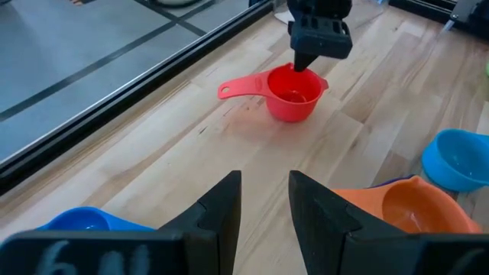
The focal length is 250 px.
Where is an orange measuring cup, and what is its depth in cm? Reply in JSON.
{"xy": [406, 202], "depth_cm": 24.9}
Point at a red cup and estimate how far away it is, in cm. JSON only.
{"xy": [293, 88], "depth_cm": 36.1}
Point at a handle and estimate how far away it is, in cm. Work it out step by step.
Pixel: (250, 85)
Edges: (219, 86), (268, 84)
Size in the image = sqrt((268 - 219)^2 + (86 - 84)^2) = 49 px
Physical size ≈ 6.5 cm
Distance from the camera = focal length * physical size / size in the image = 250 * 6.5 / 49 = 33.2 cm
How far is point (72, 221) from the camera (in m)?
0.235
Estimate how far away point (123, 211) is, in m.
0.266
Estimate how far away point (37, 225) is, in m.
0.253
